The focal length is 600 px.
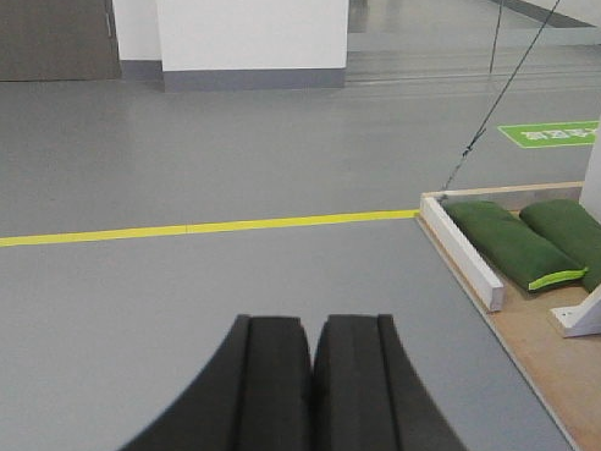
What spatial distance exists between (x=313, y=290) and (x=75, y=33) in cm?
222.8

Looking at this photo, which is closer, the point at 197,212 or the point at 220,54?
the point at 197,212

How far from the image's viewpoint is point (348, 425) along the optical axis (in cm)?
10.2

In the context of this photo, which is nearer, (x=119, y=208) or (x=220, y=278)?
(x=220, y=278)

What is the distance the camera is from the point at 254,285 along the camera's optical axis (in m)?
1.63

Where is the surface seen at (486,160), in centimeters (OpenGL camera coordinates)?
(74.2, 25.8, -238.7)

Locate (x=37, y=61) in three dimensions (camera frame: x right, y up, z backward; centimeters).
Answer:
(-135.7, 84.7, -314.9)

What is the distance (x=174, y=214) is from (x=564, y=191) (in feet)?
4.18

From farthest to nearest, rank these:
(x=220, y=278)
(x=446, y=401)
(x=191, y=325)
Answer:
(x=220, y=278) > (x=191, y=325) > (x=446, y=401)

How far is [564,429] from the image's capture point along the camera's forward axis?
3.941 ft

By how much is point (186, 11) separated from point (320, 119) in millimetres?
857

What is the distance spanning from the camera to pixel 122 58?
3197 millimetres

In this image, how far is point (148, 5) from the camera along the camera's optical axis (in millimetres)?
3083

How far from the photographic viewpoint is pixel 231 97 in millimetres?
3004

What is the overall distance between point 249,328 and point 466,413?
46.83 inches

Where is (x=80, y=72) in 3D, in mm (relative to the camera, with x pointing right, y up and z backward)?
(-1160, 806, -3206)

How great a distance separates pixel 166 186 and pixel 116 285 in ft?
1.94

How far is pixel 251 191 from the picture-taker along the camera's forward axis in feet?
6.96

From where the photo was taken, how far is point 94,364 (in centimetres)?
137.4

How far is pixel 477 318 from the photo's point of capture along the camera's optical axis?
4.981 feet

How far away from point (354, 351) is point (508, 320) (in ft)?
4.81

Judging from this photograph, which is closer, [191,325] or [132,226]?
[191,325]

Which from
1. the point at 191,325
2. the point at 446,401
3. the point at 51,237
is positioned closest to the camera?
the point at 446,401
